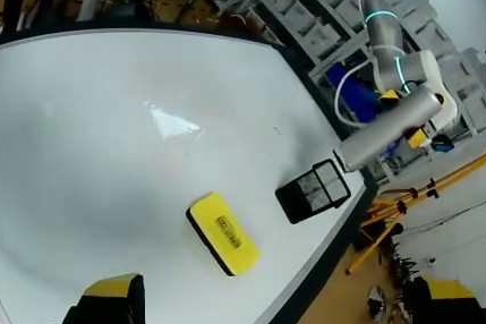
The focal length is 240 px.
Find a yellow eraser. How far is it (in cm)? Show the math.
Pixel: (211, 216)
Edges: (199, 201), (247, 270)
Apparent size = √((247 − 199)² + (270 − 201)²) = 84 px
True size ≈ 11.0 cm
Depth = focal length × true size / apparent size = 240 × 11.0 / 84 = 31.4 cm
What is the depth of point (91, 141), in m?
0.236
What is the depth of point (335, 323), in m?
1.431
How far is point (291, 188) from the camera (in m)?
0.434
